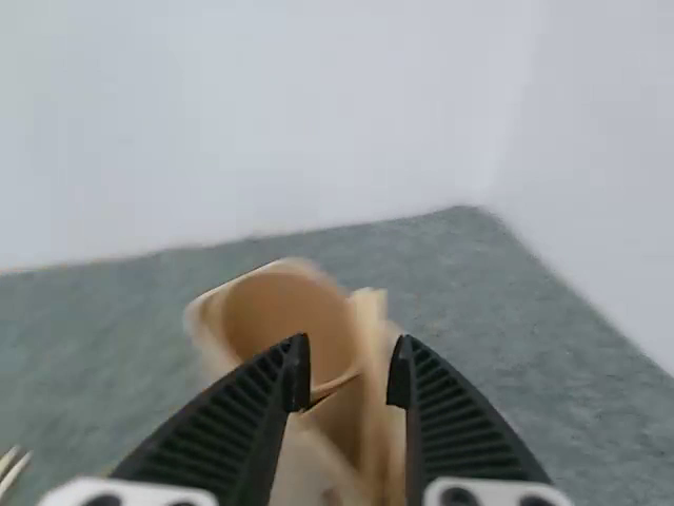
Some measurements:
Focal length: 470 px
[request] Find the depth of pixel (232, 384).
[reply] 10.2 centimetres
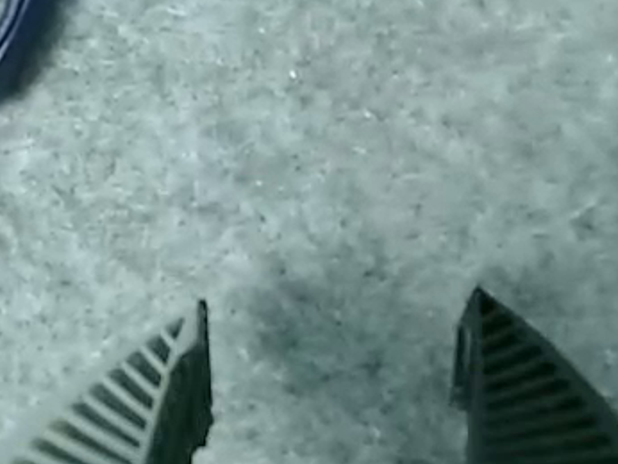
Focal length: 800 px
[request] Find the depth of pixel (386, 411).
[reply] 12.8 centimetres
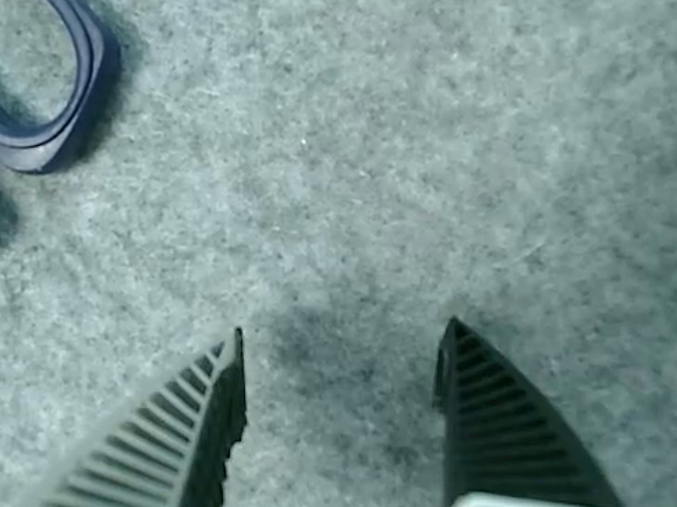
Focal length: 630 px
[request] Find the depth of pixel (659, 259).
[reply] 11.8 centimetres
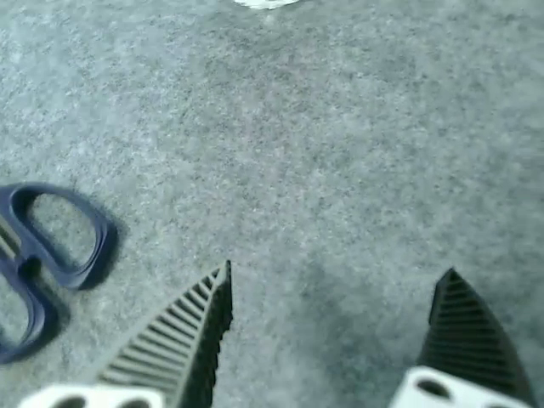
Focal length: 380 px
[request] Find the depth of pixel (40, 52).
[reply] 21.9 centimetres
